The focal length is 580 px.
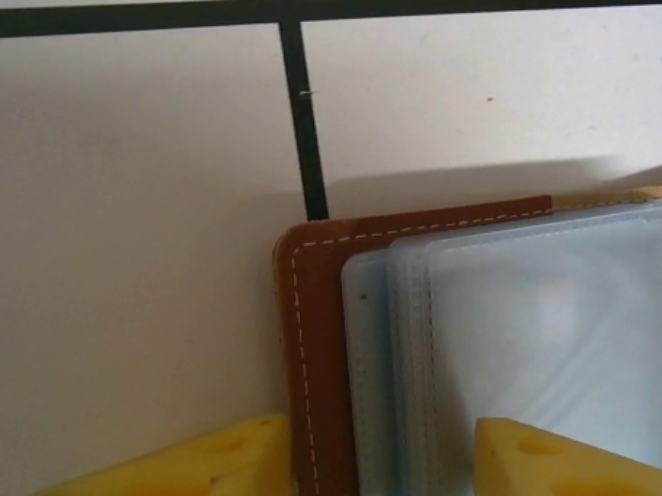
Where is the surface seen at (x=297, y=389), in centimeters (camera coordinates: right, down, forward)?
(-0.5, 2.3, 9.4)

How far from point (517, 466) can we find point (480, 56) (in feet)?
0.240

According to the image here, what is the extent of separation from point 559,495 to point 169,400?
6.1 centimetres

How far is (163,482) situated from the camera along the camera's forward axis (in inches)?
2.85

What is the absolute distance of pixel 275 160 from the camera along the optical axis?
0.097m

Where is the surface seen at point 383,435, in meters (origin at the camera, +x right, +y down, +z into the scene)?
(0.009, 0.031, 0.095)

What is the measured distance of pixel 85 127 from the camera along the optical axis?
8.8 cm

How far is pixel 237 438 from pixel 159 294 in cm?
2.6

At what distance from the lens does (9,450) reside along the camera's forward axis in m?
0.090

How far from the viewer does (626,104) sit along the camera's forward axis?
11.8 cm

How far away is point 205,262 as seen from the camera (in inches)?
3.76

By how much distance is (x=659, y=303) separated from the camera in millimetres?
113

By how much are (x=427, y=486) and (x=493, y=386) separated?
0.066 feet

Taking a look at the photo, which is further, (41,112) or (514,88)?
(514,88)

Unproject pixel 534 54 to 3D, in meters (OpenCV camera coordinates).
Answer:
(0.040, -0.038, 0.110)

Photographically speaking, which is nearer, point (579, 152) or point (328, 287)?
point (328, 287)

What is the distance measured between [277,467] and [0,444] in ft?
0.136

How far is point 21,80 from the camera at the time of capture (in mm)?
85

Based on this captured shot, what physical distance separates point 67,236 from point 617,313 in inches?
3.86

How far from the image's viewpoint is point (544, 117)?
11.2cm
